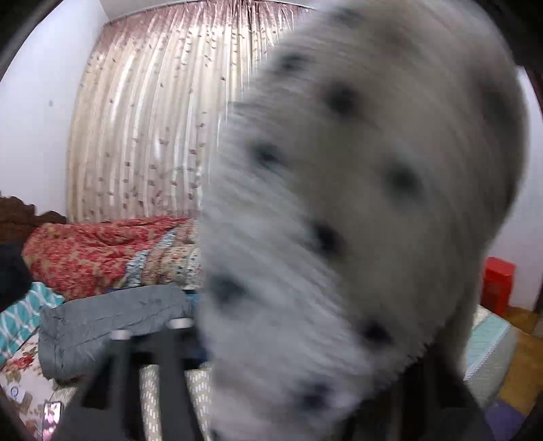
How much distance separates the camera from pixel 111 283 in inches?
25.75

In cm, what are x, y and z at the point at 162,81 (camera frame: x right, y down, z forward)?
(-83.4, -111.9, 114.1)

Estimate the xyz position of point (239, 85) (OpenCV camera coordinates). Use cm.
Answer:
(-23.0, -99.2, 120.8)

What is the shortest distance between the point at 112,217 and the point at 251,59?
4.902 ft

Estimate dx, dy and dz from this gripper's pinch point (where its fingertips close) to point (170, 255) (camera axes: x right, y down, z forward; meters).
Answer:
(-0.403, 0.072, 0.631)

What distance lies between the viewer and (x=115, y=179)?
44.80 inches

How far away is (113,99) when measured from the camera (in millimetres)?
1002

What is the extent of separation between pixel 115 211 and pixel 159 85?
993 millimetres

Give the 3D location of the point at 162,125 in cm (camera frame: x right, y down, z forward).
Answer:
(-78.9, -74.7, 123.5)

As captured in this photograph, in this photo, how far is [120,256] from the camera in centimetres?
73.7

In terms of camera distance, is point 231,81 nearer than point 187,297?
No

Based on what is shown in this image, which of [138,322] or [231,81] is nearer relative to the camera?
[138,322]

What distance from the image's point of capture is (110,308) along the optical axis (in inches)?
14.77

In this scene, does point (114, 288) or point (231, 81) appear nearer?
point (114, 288)

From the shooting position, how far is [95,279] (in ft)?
2.04

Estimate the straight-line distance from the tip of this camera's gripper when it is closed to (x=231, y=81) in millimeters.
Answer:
1531

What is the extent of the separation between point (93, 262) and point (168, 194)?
74.0 cm

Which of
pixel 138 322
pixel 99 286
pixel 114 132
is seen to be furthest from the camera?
pixel 114 132

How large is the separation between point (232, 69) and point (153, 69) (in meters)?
0.66

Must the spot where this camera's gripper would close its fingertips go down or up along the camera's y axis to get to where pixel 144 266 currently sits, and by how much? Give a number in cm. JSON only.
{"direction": "down", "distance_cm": 11.6}

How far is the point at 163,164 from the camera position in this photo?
4.195 feet

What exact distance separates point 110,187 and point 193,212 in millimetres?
663

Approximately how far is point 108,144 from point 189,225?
0.90 m

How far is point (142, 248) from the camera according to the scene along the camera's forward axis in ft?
2.73

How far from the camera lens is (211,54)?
43.93 inches

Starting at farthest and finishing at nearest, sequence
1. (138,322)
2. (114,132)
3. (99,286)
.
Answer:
1. (114,132)
2. (99,286)
3. (138,322)
